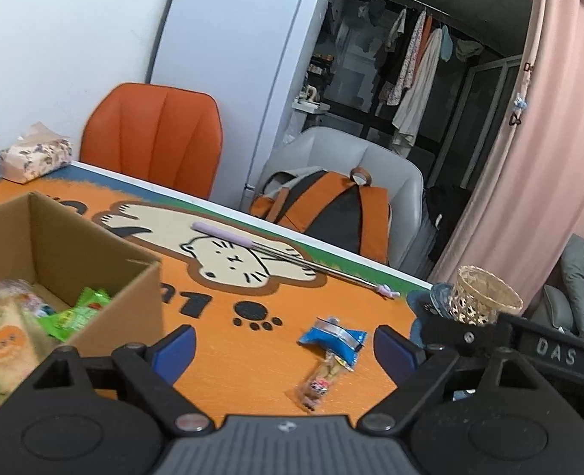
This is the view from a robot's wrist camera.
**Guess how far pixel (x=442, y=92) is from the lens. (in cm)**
276.0

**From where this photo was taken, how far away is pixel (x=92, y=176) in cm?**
51.8

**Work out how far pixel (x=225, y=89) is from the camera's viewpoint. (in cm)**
102.1

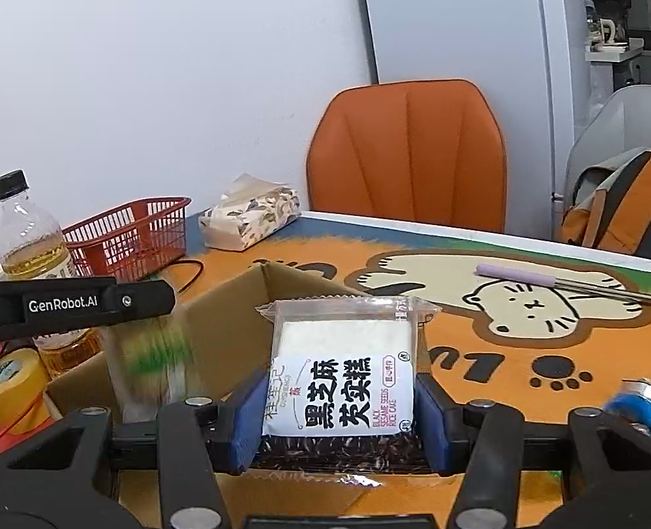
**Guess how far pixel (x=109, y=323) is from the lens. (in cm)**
17.4

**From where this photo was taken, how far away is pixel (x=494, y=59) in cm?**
105.3

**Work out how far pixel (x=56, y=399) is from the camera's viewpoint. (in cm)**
27.5

